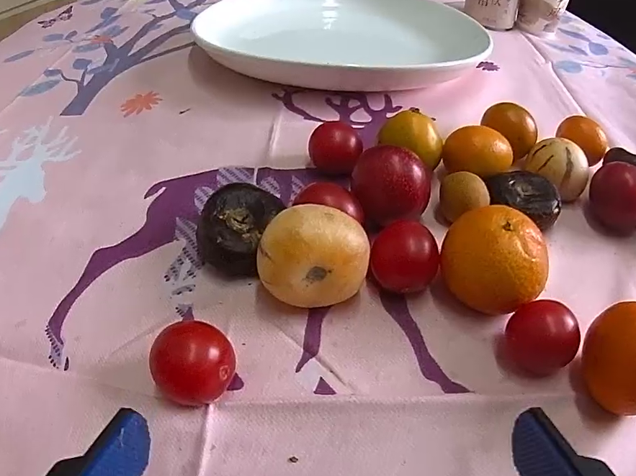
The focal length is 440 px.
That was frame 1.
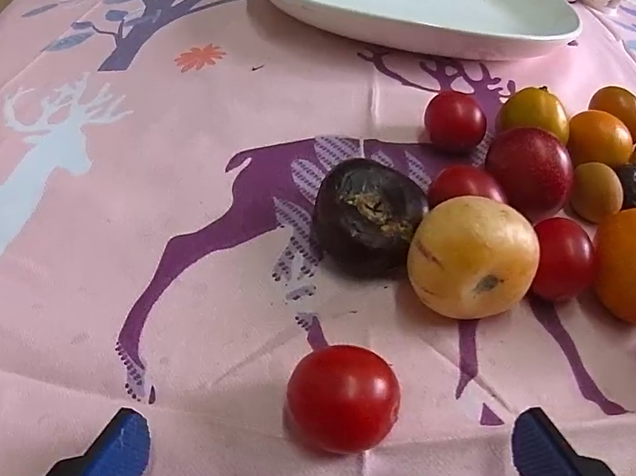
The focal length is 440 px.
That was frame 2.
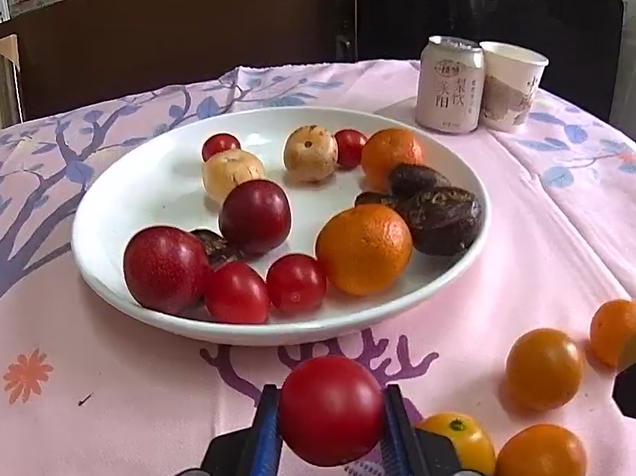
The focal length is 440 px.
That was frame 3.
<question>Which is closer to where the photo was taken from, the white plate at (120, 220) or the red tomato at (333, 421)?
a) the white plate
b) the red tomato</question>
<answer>b) the red tomato</answer>
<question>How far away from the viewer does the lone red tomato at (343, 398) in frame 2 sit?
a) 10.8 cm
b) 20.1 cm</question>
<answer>a) 10.8 cm</answer>
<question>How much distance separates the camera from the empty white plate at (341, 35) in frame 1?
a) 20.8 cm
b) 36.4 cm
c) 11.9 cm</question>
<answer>b) 36.4 cm</answer>
